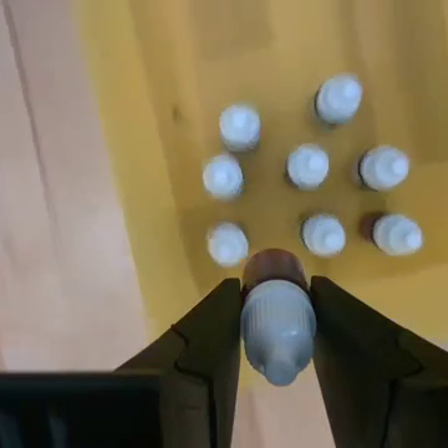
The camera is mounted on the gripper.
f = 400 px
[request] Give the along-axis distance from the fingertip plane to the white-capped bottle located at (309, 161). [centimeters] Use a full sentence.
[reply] The along-axis distance from the fingertips to the white-capped bottle located at (309, 161) works out to 7.3 centimeters.
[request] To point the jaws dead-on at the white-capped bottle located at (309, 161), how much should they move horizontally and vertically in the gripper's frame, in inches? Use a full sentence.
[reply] It's 0.7 inches right and 0.9 inches up in the gripper's frame.
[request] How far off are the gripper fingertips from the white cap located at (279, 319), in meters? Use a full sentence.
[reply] The gap between the jaw tips and the white cap located at (279, 319) is about 0.026 meters.
